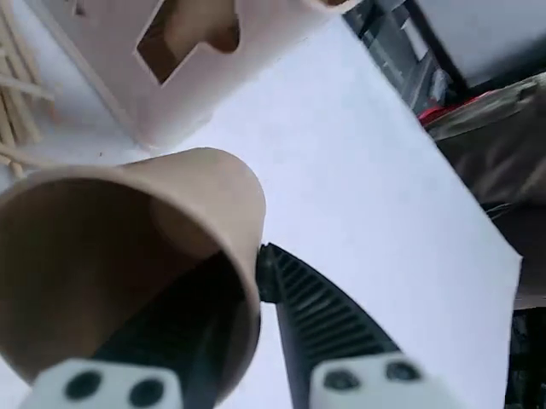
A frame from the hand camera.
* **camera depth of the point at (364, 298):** 36.5 centimeters.
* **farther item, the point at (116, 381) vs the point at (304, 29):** The point at (304, 29).
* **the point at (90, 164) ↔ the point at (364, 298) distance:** 26.0 centimeters.
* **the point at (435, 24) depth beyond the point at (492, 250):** 139.6 centimeters.
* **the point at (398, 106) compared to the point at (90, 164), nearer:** The point at (90, 164).
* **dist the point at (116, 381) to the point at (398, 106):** 46.9 centimeters.
